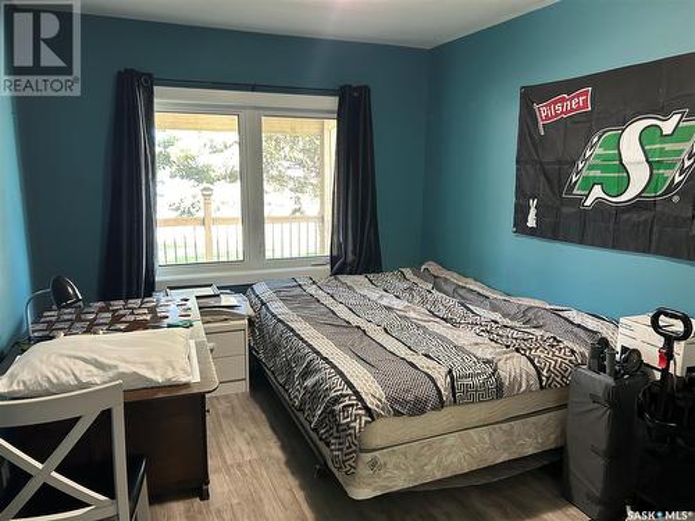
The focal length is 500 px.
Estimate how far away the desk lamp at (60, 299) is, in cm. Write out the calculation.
Opposite edges: (25, 328), (78, 289)
Physical size: about 30.2 cm
Size in the image = sqrt((78 - 25)^2 + (328 - 289)^2) = 66 px
Distance = focal length * physical size / size in the image = 500 * 30.2 / 66 = 228.8 cm
